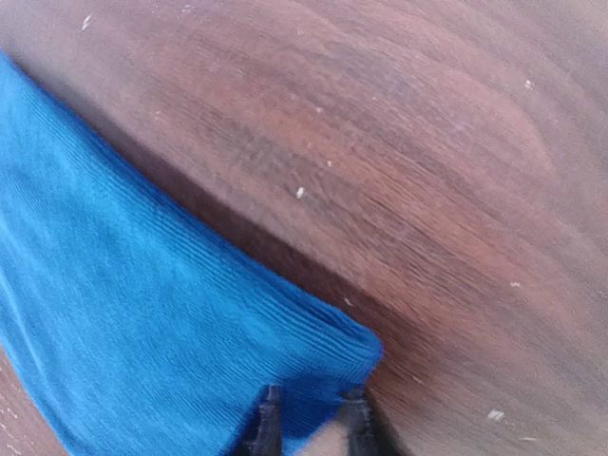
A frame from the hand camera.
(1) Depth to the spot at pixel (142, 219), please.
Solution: Around 99 mm
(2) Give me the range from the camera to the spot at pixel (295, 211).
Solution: Around 103 mm
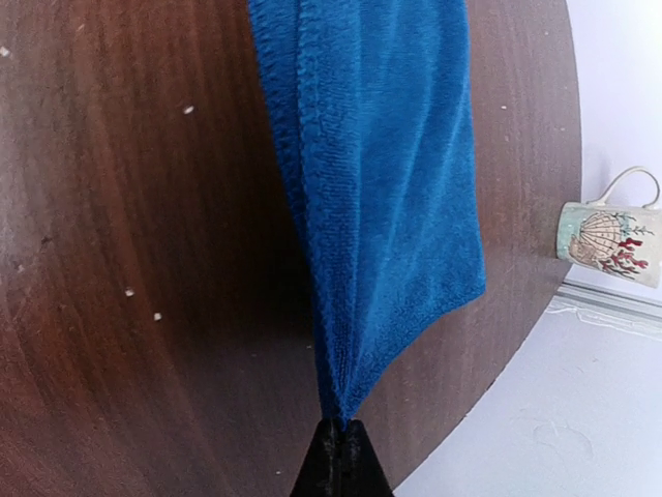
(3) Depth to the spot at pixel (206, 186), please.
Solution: Around 100 mm
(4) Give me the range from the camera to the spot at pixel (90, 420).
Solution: Around 83 mm
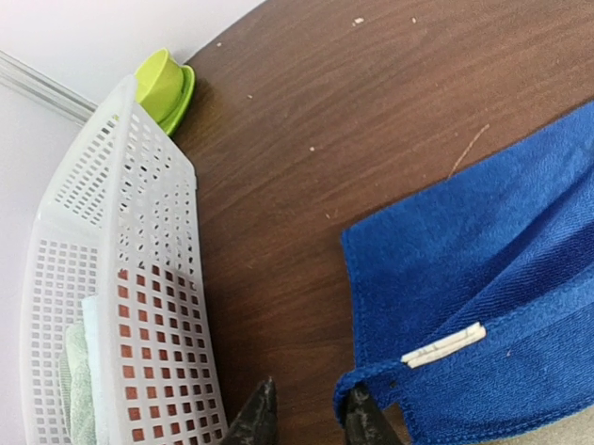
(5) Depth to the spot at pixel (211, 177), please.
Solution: Around 283 mm
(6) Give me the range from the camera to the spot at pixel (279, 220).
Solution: Around 224 mm
